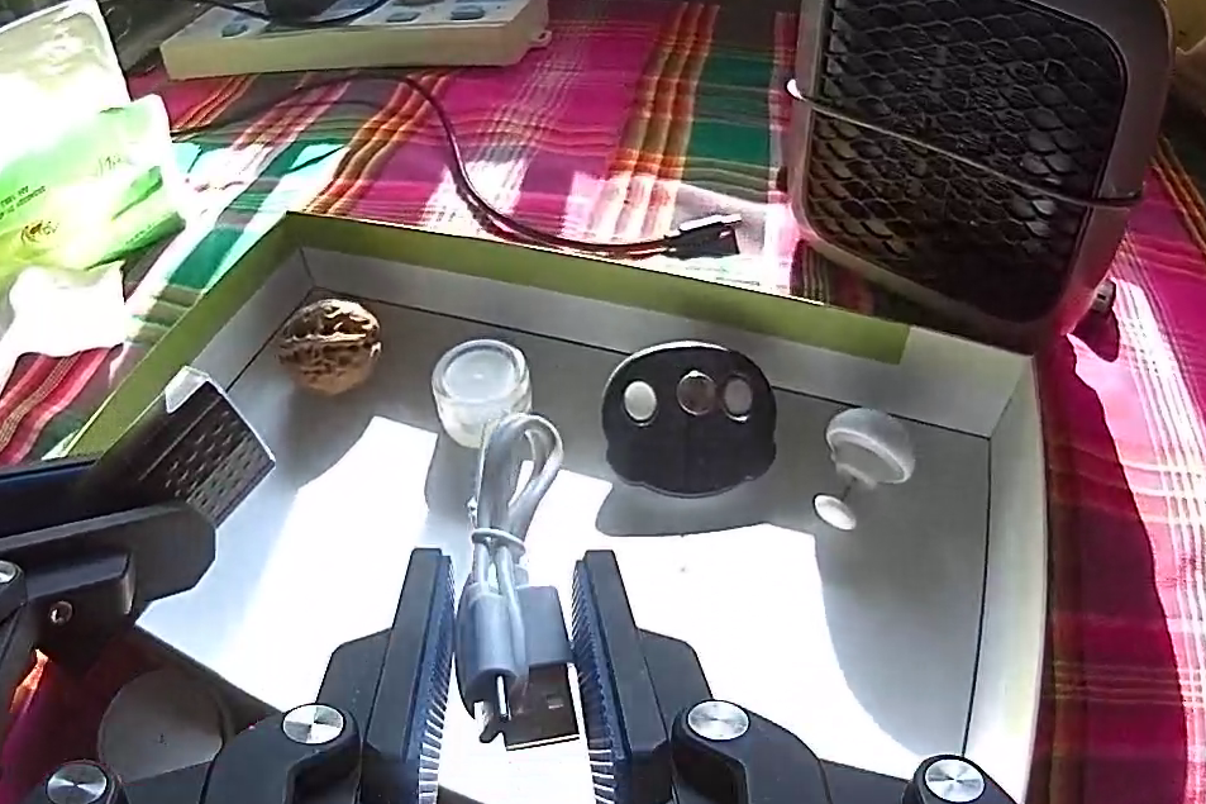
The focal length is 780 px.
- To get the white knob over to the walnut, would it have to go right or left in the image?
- Left
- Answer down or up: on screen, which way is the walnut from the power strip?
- Down
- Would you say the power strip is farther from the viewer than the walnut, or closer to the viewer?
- Farther
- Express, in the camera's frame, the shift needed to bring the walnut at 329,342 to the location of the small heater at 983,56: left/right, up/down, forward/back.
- 0.180 m right, 0.076 m up and 0.057 m back
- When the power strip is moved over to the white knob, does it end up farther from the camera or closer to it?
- Closer
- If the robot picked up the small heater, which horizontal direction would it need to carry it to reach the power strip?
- Left
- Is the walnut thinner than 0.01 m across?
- No
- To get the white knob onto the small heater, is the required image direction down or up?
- Up
